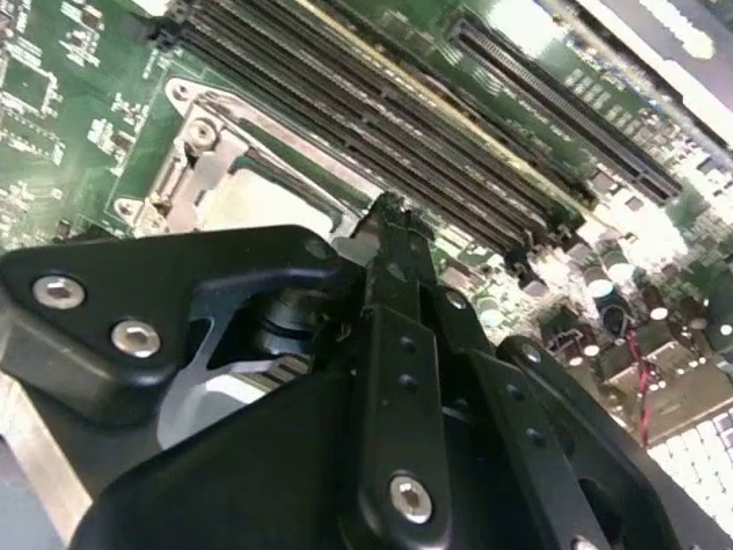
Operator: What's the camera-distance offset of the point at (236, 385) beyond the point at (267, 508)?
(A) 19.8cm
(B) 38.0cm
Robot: (A)
